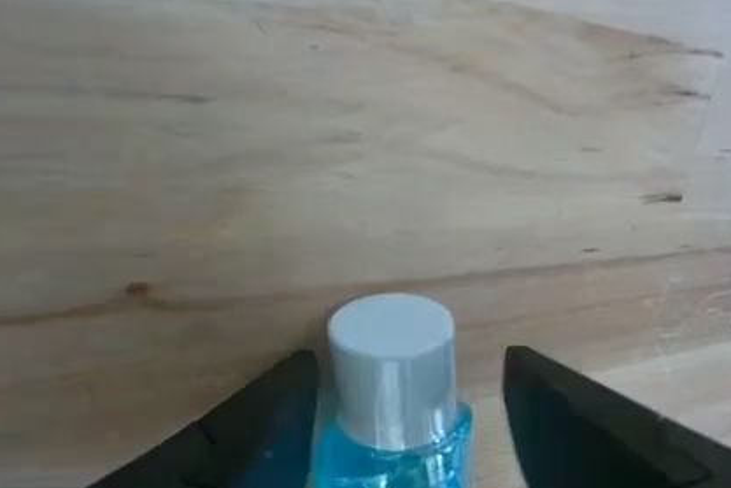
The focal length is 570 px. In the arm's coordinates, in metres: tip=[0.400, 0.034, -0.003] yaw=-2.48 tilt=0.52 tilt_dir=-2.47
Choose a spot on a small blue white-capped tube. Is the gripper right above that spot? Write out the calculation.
Small blue white-capped tube: at (390, 439)
Where the gripper would land: (413, 359)
Error right in the image ≈ -0.012 m
Error up in the image ≈ -0.007 m
Image right, in the arm's axes = (cos(yaw), sin(yaw)) = (cos(-2.48), sin(-2.48)) = (-0.789, -0.614)
Image up, in the arm's axes = (-sin(yaw), cos(yaw)) = (0.614, -0.789)
Move = error right · image right + error up · image up = -0.012 · (-0.789, -0.614) + (-0.007) · (0.614, -0.789) = (0.005, 0.013) m
Goal = tip + move = (0.400, 0.034) + (0.005, 0.013) = (0.405, 0.047) m
Distance to move = √(0.005² + 0.013²) = 0.014 m
Lined up (within 0.02 m)? 0.014 < 0.02, so yes
